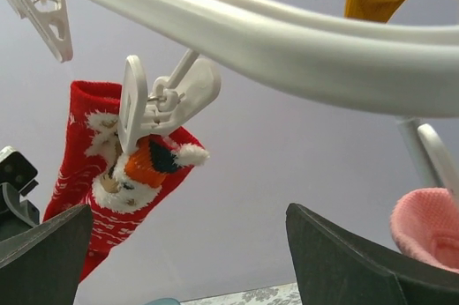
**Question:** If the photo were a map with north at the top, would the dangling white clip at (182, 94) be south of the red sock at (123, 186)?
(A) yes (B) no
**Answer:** (B) no

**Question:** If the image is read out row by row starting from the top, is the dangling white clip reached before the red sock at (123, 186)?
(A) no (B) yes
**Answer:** (B) yes

